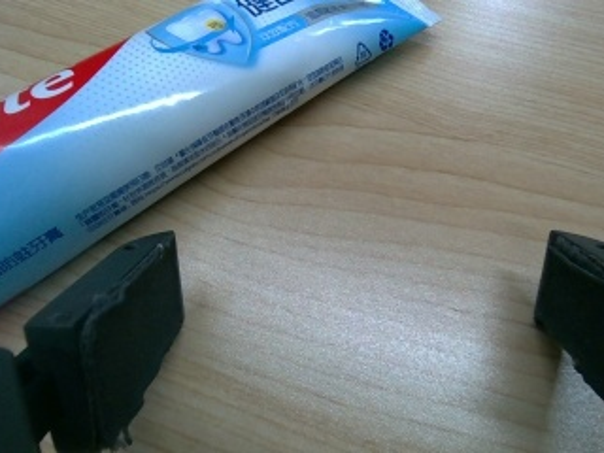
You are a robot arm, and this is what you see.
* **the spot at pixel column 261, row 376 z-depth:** 9.7cm
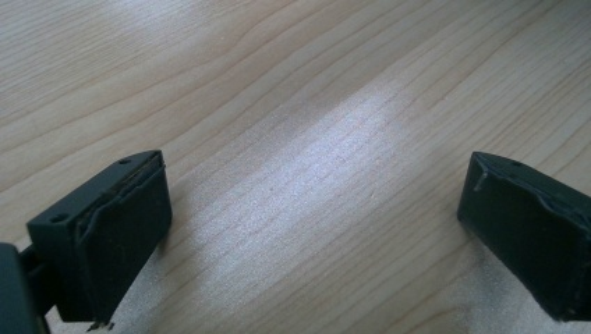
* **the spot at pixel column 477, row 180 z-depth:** 7.6cm
